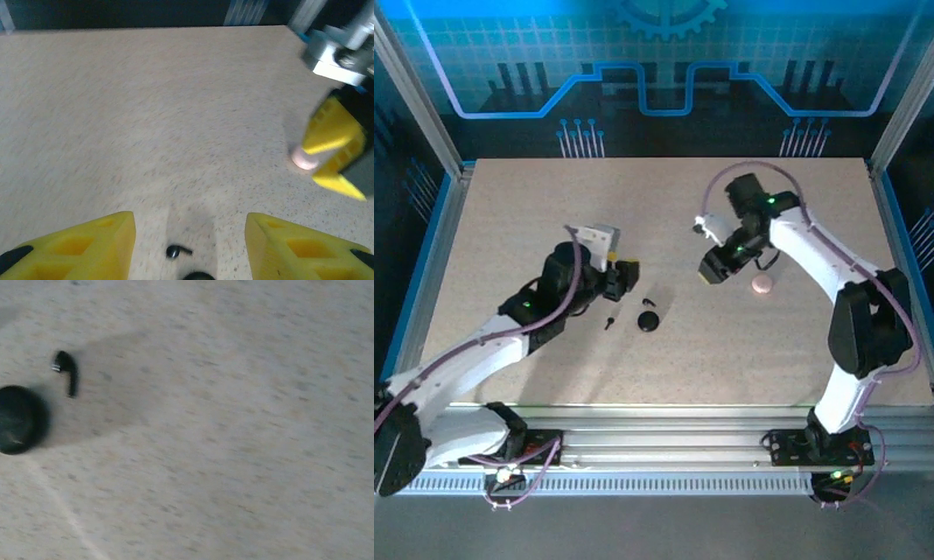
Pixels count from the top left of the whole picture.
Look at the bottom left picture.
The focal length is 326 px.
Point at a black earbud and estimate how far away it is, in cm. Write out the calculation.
Position in the image: (65, 363)
Opposite edges: (56, 353), (77, 387)
Size in the image = √((77 − 56)² + (387 − 353)²) = 40 px
Physical size ≈ 2.6 cm
Distance = focal length × physical size / size in the image = 326 × 2.6 / 40 = 21.2 cm
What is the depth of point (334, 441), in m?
0.189
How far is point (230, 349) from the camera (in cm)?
20.1
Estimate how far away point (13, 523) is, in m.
0.247
